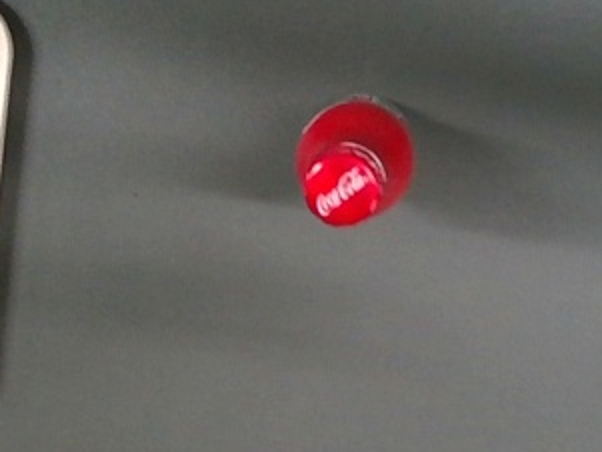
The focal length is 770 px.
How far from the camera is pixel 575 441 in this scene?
47.1 centimetres

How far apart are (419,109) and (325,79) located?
0.185 feet

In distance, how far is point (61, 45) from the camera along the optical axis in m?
0.45

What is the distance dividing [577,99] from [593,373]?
0.17m

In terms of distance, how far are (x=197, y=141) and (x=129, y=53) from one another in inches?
2.48

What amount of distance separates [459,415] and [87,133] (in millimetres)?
282

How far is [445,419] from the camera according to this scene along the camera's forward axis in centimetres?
47.5

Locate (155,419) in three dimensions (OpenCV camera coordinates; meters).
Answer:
(-0.091, 0.122, 0.492)

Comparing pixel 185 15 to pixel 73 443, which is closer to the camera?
pixel 185 15

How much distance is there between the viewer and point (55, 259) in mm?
477

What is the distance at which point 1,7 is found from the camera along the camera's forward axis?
0.45 meters

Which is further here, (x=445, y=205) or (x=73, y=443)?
(x=73, y=443)

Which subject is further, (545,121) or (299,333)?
(299,333)

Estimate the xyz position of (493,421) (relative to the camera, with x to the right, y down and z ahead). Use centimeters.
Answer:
(11.9, 12.1, 47.3)

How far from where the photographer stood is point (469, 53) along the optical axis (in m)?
0.43

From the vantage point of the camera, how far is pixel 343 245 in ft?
1.50

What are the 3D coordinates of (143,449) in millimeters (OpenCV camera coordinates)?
(-100, 142, 497)

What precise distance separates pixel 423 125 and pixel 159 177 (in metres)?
0.16

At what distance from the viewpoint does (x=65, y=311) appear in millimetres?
483

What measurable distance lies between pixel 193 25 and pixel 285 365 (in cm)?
21.0

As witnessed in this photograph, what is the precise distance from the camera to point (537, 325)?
0.46 m
